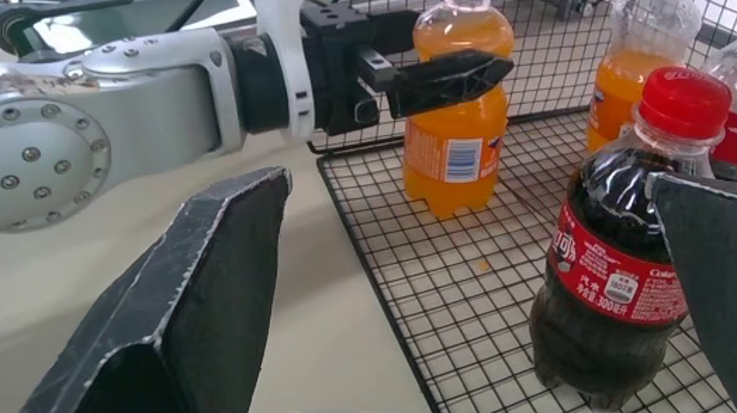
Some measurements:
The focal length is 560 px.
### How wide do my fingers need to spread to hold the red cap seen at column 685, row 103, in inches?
My estimate is 1.1 inches.

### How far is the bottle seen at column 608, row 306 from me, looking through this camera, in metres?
It's 0.216 metres away.

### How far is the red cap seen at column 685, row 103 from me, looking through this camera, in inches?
7.5 inches, roughly.

